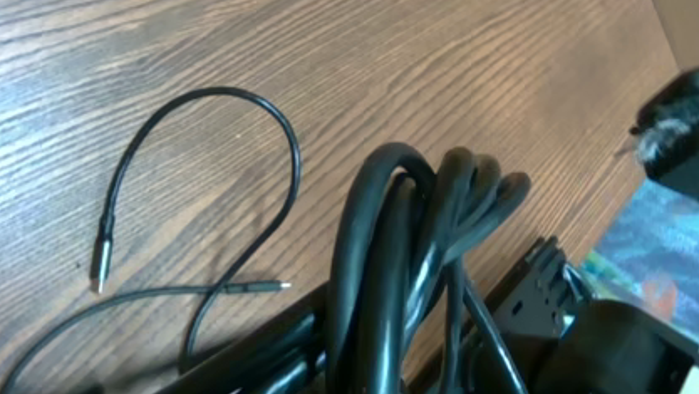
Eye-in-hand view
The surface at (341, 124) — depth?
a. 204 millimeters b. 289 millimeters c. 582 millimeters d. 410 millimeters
d
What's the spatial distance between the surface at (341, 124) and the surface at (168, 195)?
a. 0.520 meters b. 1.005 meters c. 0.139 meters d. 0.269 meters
c
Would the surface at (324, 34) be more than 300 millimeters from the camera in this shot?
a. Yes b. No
a
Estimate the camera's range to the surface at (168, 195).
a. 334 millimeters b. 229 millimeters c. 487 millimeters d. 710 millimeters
a
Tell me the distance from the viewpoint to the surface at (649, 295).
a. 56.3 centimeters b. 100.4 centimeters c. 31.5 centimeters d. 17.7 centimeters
b
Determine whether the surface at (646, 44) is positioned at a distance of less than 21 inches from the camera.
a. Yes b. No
b
